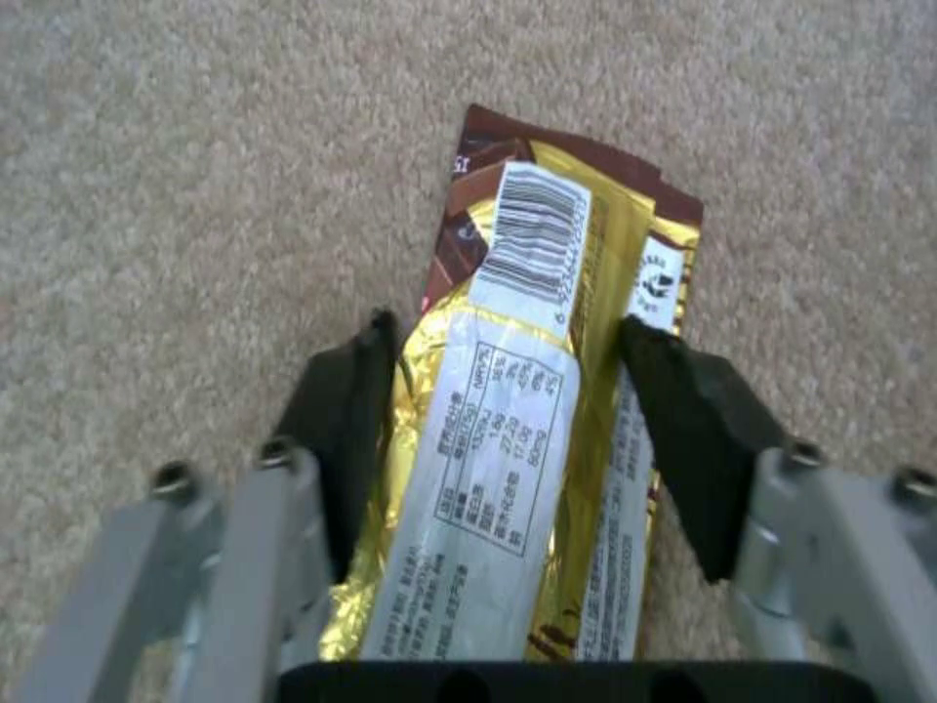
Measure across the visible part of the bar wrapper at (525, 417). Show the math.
Real size ~ 5.5 cm
Opposite edges: (395, 381), (608, 441)
Size in pixels = sqrt((608 - 395)**2 + (441 - 381)**2) = 221 px
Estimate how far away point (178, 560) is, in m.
0.070
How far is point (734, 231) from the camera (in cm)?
14.2
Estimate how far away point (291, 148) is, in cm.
13.9
